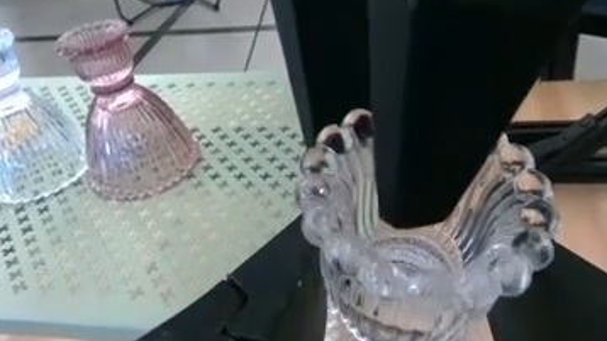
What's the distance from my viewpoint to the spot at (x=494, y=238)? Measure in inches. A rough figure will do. approximately 4 inches
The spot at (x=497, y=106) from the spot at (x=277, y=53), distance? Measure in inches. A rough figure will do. approximately 104 inches
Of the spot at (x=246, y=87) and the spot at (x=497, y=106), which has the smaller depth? the spot at (x=497, y=106)
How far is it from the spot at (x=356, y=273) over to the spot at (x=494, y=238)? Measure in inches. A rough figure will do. approximately 1 inch
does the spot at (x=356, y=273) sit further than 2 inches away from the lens yes
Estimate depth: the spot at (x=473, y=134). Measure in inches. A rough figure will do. approximately 3 inches
